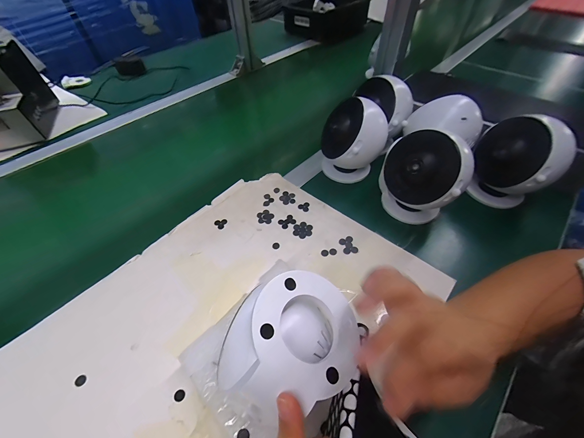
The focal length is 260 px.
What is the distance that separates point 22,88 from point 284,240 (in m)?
0.64

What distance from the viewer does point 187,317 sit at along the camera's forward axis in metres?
0.31

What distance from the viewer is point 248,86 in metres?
1.35

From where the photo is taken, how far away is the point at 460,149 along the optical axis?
320 millimetres

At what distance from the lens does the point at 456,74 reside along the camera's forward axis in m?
0.90

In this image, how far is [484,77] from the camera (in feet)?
2.65

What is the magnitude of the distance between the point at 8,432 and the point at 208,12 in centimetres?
150.1

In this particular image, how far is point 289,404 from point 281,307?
5.7cm

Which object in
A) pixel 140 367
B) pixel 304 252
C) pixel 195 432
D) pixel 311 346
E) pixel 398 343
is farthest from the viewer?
pixel 304 252

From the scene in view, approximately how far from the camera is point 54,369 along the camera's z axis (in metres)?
0.28

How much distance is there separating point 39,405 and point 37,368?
0.126 feet

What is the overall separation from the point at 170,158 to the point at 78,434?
4.468ft

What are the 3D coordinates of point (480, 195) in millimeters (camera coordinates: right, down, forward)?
(316, -40, 437)

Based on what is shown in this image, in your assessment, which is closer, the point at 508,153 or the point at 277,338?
the point at 277,338

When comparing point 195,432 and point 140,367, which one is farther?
point 140,367

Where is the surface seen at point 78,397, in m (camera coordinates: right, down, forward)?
(-0.216, 0.181, 0.265)

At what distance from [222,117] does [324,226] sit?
125.3cm

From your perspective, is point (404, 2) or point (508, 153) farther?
point (404, 2)

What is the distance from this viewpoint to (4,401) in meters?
0.26

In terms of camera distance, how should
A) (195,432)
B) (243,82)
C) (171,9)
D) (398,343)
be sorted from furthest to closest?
(243,82)
(171,9)
(195,432)
(398,343)

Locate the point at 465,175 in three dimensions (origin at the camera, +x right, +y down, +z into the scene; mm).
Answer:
(211, -53, 318)

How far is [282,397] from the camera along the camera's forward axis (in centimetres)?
15.6

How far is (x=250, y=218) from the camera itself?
0.41 m
